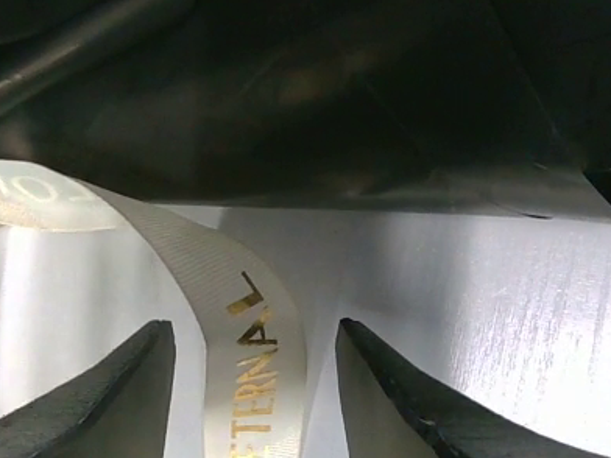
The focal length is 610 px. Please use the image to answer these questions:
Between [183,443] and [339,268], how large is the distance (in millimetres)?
66

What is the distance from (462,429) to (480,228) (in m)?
0.084

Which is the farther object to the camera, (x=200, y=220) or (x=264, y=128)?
(x=200, y=220)

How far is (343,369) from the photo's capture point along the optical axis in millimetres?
139

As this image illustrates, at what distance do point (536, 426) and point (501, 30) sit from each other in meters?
0.100

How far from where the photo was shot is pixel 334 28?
102 millimetres

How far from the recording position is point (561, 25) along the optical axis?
0.294ft

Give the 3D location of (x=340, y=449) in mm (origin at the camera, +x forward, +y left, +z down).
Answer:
(158, -9, 58)

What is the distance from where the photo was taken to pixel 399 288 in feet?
0.525

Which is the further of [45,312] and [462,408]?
[45,312]

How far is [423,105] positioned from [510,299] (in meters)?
0.071

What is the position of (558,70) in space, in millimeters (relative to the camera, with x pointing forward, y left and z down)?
(93, -37, -23)

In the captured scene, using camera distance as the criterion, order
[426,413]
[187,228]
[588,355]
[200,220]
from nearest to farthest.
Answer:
[426,413]
[187,228]
[588,355]
[200,220]

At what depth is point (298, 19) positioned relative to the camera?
0.104 m

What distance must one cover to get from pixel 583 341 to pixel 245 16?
110 mm

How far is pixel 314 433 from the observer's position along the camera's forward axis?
0.160 meters

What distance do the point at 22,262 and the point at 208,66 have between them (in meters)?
0.108

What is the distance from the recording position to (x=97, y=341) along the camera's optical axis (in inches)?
6.84

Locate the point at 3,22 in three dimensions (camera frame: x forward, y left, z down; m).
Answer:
(0.088, 0.045, -0.031)

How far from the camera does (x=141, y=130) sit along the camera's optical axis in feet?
0.412

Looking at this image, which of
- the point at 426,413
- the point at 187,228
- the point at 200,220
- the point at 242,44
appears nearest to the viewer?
the point at 426,413

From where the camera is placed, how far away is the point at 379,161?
115mm
